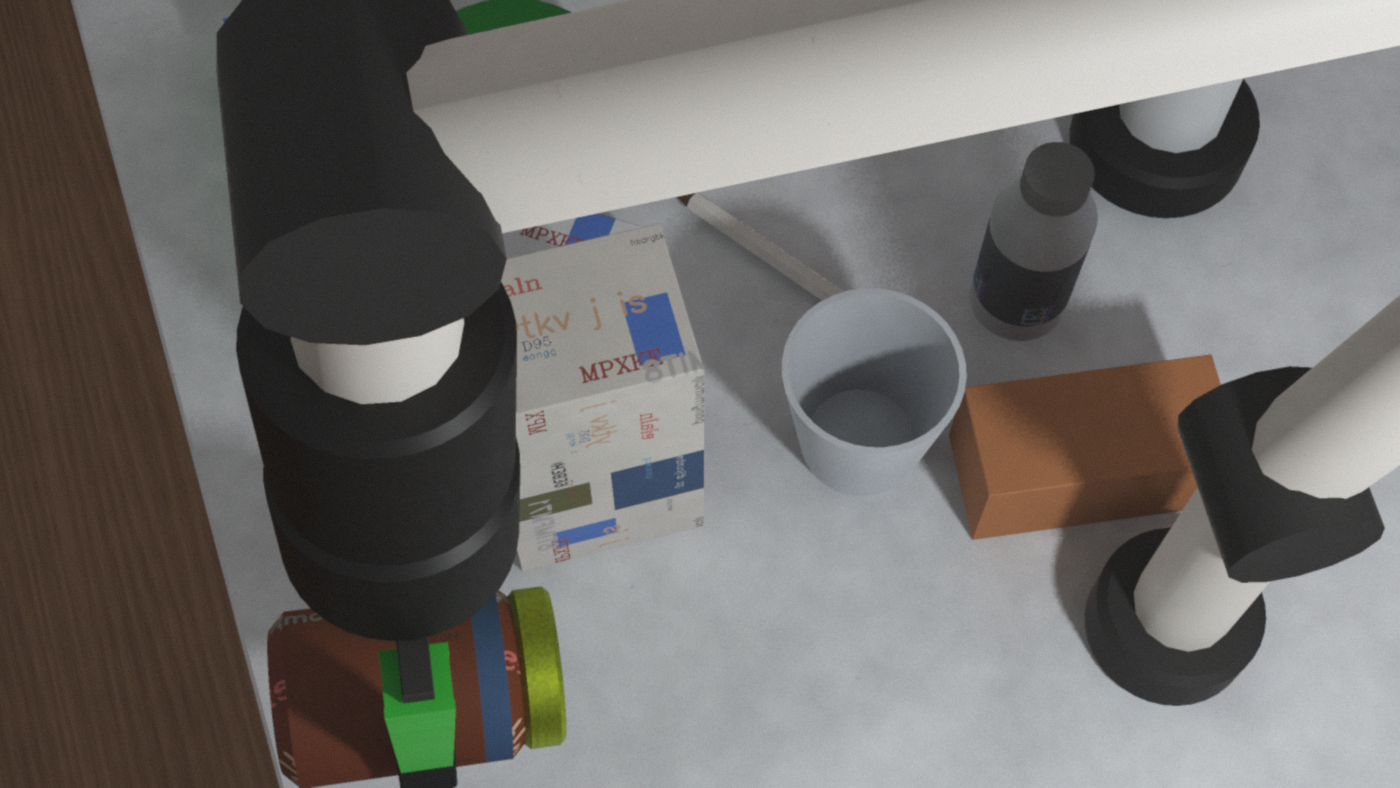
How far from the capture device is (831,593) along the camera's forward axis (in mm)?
819

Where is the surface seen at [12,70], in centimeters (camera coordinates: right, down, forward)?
(-77.4, -36.4, 204.2)

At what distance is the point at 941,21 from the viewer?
363 millimetres

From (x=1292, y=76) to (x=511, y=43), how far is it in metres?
0.670

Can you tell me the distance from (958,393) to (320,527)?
1.203ft

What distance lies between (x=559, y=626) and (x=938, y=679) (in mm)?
170

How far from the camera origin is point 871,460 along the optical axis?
0.776 metres

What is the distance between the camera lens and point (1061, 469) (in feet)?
2.582

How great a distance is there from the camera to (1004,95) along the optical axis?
370mm

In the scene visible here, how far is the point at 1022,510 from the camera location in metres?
0.804

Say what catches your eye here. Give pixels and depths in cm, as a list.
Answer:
- box (604, 397): 68.4 cm
- cup (870, 387): 85.6 cm

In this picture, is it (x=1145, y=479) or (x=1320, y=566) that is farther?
(x=1145, y=479)

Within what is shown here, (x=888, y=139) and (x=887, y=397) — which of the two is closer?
(x=888, y=139)

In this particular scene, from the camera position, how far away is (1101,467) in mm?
787

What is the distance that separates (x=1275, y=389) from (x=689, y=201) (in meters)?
0.345

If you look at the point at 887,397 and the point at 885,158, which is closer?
the point at 887,397

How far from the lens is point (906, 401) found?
84.7cm

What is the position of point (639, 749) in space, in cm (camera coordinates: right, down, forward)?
(-2.6, 15.4, 78.8)
